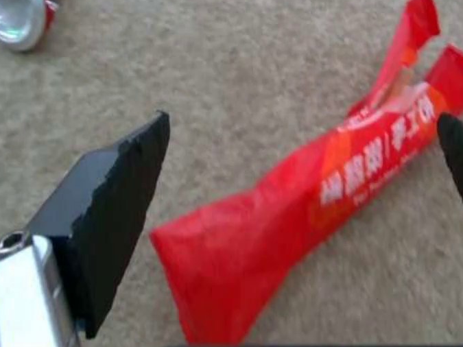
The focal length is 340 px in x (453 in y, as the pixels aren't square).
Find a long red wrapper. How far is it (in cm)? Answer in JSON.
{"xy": [228, 252], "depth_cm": 15.2}
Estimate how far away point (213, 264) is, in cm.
14.9
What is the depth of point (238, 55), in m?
0.283
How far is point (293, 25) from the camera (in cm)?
31.5
